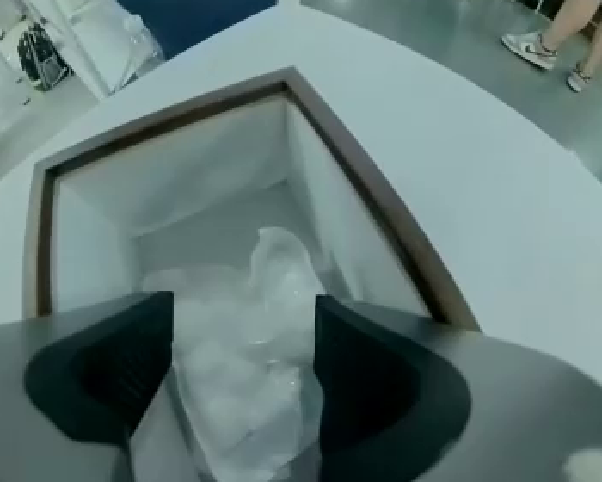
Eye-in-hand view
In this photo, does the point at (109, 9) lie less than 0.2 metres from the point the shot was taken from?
no

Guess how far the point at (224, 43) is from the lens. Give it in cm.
21.2 centimetres or so.

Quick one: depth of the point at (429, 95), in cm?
20.4 centimetres.

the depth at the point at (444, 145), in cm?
Close to 18.9 centimetres.

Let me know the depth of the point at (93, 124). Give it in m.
Estimated at 0.173 metres.

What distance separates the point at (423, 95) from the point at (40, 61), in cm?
Around 199.1 centimetres.

